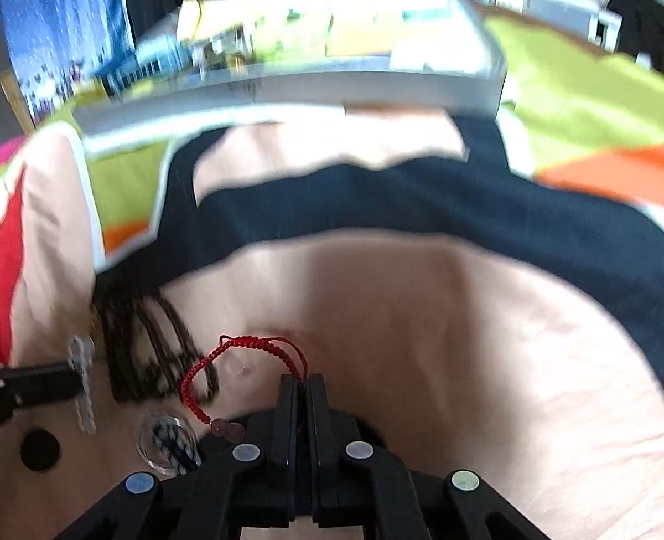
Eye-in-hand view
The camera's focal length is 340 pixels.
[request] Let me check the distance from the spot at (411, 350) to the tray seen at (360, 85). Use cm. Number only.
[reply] 15.5
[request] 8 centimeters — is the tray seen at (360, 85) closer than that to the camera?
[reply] No.
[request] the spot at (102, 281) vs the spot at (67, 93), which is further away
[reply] spot at (67, 93)
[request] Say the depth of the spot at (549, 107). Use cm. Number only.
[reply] 18.3
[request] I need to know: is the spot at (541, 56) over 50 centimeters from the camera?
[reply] No.
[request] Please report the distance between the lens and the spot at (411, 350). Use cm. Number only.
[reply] 13.9
